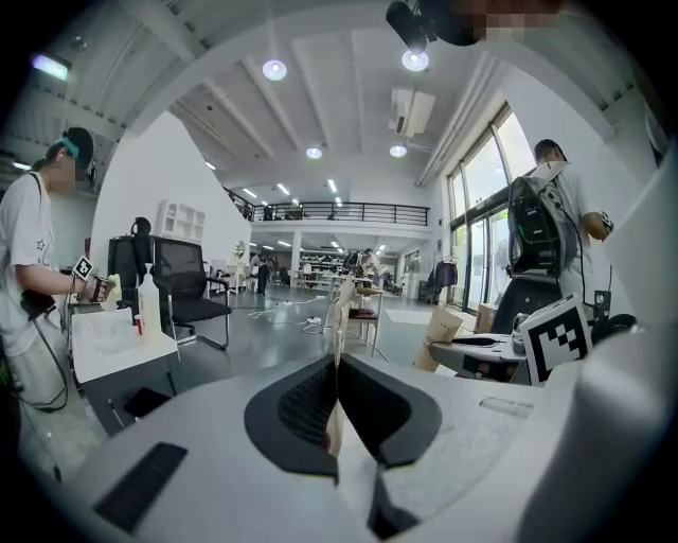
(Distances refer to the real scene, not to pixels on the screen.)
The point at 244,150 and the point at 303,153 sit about 256 cm from each other.
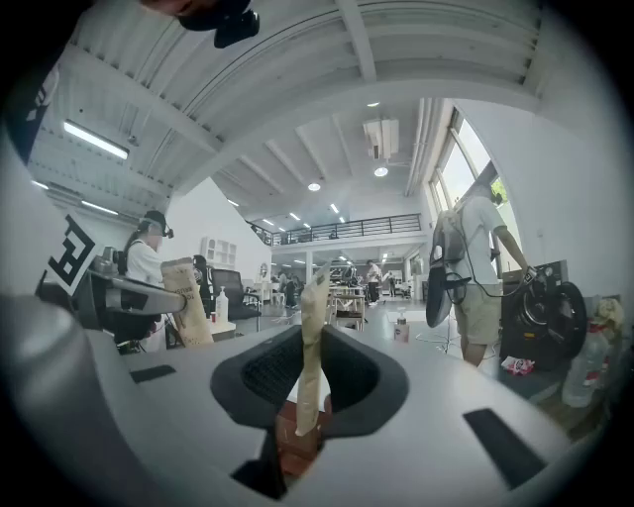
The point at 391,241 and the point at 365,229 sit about 127 cm from each other.
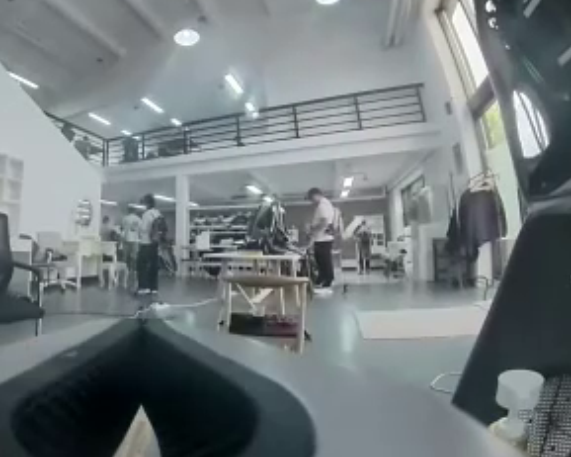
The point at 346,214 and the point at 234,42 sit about 469 cm from each other.
